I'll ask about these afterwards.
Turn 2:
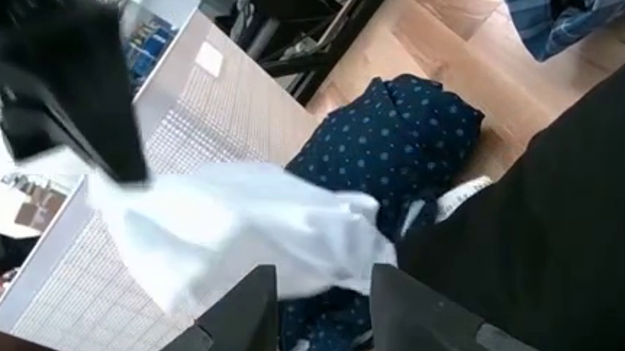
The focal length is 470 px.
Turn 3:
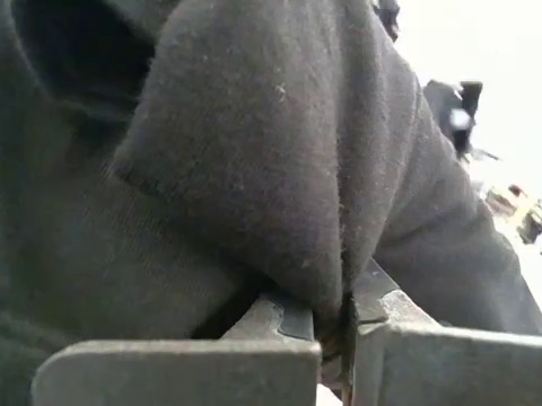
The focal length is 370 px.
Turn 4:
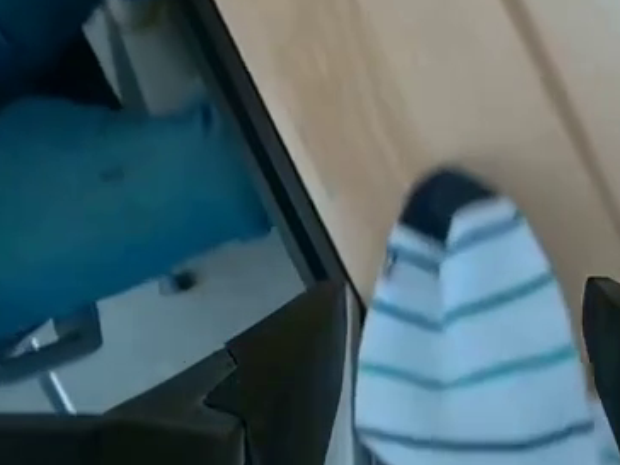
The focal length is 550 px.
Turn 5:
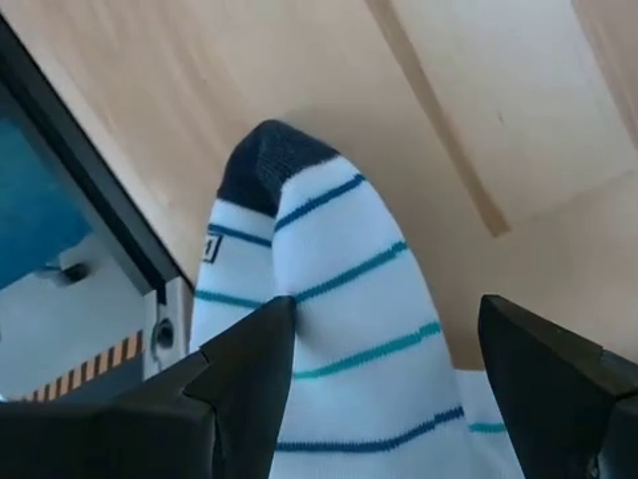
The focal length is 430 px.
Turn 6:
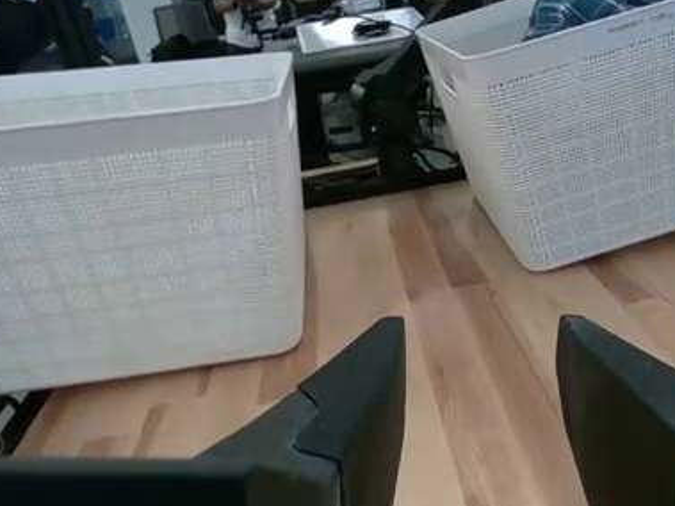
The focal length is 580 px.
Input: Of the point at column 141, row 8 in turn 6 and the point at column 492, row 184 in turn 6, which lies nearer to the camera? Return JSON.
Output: {"estimate": "point at column 492, row 184 in turn 6"}
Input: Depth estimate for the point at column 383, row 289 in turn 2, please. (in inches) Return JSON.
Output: {"estimate_in": 3.6}
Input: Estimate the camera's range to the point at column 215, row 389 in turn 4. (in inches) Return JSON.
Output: {"estimate_in": 2.7}
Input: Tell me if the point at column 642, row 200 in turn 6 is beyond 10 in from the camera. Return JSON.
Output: {"estimate": true}
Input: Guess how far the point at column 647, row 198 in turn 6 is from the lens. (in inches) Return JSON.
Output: {"estimate_in": 19.6}
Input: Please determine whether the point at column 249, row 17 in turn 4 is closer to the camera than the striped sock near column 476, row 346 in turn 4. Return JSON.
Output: {"estimate": false}
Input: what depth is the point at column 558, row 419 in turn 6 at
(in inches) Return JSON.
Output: {"estimate_in": 14.7}
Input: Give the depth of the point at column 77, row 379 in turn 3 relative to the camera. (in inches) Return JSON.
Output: {"estimate_in": 1.4}
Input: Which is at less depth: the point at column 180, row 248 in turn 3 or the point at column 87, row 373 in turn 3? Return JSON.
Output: {"estimate": "point at column 87, row 373 in turn 3"}
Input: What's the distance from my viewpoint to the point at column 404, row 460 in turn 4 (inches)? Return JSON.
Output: {"estimate_in": 6.9}
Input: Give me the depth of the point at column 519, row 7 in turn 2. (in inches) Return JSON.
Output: {"estimate_in": 12.1}
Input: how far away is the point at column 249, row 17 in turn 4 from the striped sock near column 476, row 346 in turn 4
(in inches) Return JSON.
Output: {"estimate_in": 6.0}
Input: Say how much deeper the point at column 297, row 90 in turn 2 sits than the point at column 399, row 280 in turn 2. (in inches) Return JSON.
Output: {"estimate_in": 27.8}
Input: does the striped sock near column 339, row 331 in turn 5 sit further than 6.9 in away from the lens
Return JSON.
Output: {"estimate": false}
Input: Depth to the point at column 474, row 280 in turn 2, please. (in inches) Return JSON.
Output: {"estimate_in": 8.4}
